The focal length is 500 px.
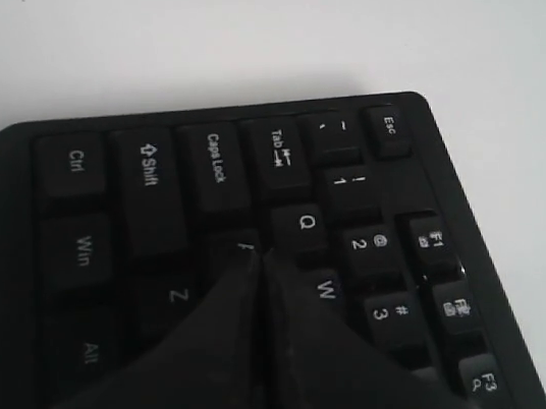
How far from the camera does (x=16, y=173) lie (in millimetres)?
129

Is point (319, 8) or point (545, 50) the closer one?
point (319, 8)

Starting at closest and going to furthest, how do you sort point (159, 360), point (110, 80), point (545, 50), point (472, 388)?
point (159, 360), point (472, 388), point (110, 80), point (545, 50)

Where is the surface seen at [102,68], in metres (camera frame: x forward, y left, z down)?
(0.163, 0.057, -0.045)

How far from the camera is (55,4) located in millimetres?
167

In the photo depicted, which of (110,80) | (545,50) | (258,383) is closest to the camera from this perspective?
(258,383)

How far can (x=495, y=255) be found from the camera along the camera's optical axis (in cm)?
17.6

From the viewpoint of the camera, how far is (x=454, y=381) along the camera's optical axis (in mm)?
132

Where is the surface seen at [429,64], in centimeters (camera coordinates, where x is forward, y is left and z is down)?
(20.0, -6.2, -5.6)

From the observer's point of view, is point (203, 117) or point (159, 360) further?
point (203, 117)

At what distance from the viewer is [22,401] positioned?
11.1 cm

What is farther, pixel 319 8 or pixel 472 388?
pixel 319 8

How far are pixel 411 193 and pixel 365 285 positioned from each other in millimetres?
34

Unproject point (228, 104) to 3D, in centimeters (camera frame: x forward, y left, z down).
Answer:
(17.1, 1.5, -3.5)

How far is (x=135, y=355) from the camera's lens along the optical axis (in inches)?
4.66

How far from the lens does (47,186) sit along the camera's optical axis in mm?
127

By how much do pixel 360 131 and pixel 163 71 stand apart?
0.07m

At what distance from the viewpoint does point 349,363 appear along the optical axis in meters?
0.07

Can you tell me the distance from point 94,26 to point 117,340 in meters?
0.11

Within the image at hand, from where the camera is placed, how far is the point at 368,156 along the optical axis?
0.15m

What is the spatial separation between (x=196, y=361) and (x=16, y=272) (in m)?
0.07

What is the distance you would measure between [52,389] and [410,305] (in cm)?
8.9

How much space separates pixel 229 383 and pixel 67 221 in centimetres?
7.9
